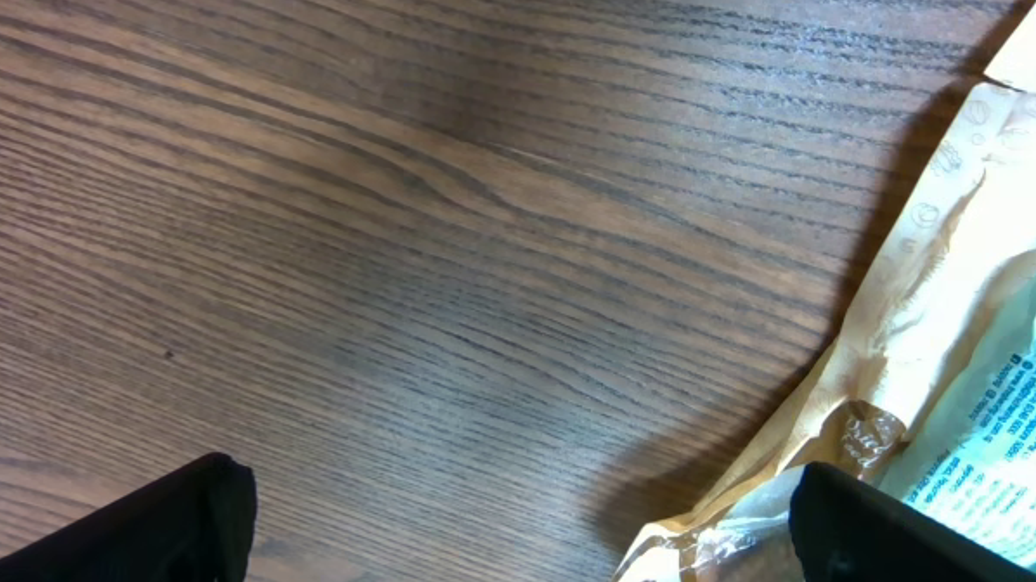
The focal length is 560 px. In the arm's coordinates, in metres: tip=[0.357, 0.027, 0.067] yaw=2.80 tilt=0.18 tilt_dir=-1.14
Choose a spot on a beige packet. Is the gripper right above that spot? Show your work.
Beige packet: pixel (983, 226)
Going straight down, the gripper lands at: (546, 324)
Gap right in the image ~ 0.100 m
Gap up in the image ~ 0.038 m
Image right, in the arm's axes = (cos(yaw), sin(yaw)) = (cos(2.80), sin(2.80)) = (-0.942, 0.335)
Image up, in the arm's axes = (-sin(yaw), cos(yaw)) = (-0.335, -0.942)
Move = gap right * image right + gap up * image up = 0.100 * (-0.942, 0.335) + 0.038 * (-0.335, -0.942) = (-0.107, -0.002) m
Target = tip + move = (0.357, 0.027) + (-0.107, -0.002) = (0.250, 0.025) m
Distance to move = sqrt((-0.107)**2 + (-0.002)**2) = 0.107 m
Lined up (within 0.02 m)? 0.107 >= 0.02, so no
